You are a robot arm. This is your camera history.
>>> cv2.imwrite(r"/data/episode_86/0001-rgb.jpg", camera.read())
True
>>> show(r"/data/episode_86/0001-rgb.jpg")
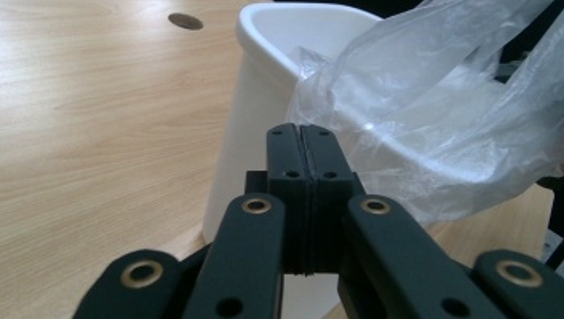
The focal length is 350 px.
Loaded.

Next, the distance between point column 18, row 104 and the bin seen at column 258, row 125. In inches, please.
approx. 9.3 in
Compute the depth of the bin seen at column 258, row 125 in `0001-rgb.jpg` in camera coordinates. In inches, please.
approx. 6.0 in
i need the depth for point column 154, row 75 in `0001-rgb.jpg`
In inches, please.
approx. 14.4 in
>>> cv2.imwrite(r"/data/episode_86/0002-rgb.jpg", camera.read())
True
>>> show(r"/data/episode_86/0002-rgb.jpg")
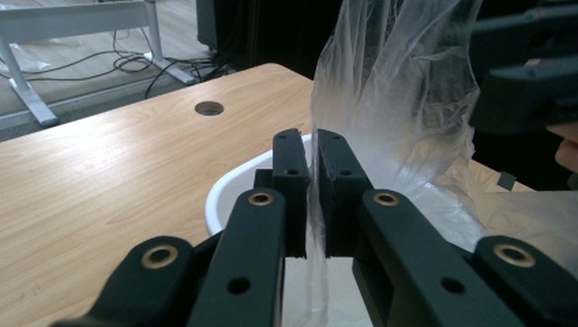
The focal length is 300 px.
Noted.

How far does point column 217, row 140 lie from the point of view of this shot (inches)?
approx. 17.3 in
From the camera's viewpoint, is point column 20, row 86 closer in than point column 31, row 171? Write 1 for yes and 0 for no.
0
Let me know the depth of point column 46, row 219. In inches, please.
approx. 11.9 in
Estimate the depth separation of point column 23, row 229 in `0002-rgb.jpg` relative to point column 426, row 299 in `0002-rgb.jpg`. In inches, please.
approx. 9.7 in
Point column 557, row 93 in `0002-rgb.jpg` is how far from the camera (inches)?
approx. 4.3 in
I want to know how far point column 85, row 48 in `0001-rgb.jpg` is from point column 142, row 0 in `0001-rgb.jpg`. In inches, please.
approx. 6.7 in
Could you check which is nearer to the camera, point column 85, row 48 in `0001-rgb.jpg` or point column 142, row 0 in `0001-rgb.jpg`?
point column 85, row 48 in `0001-rgb.jpg`
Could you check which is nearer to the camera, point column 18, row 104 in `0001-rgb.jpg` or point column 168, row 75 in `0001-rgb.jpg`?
point column 18, row 104 in `0001-rgb.jpg`
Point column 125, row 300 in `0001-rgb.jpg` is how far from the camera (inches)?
approx. 2.1 in
